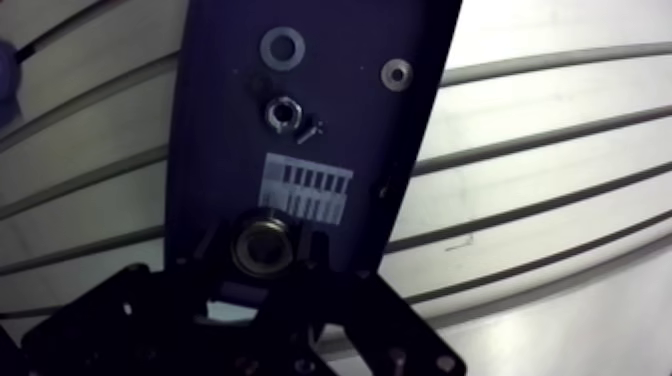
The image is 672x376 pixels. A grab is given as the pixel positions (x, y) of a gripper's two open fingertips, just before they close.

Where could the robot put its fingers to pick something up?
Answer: [[251, 93], [319, 128]]

